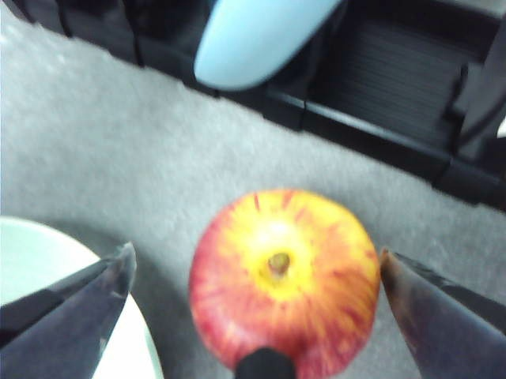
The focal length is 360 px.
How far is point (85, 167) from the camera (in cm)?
20.3
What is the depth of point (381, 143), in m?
0.185
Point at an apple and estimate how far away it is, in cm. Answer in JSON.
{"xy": [285, 279], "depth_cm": 11.3}
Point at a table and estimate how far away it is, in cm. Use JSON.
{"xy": [119, 158], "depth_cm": 20.5}
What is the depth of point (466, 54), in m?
0.216
